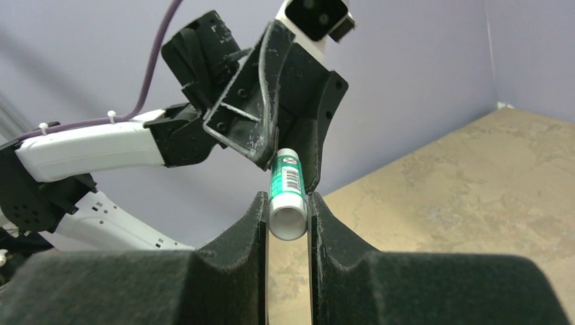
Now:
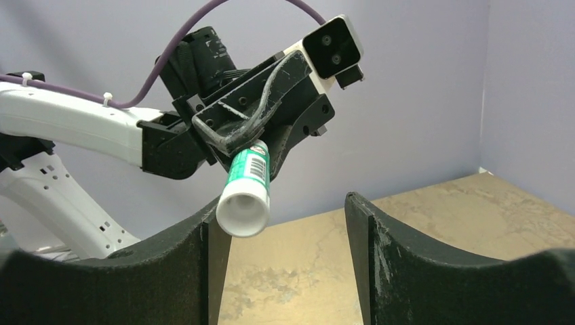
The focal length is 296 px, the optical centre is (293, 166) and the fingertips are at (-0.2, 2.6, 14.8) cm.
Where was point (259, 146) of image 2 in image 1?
[289, 156]
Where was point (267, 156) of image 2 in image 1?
[299, 164]
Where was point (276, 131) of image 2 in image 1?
[301, 129]
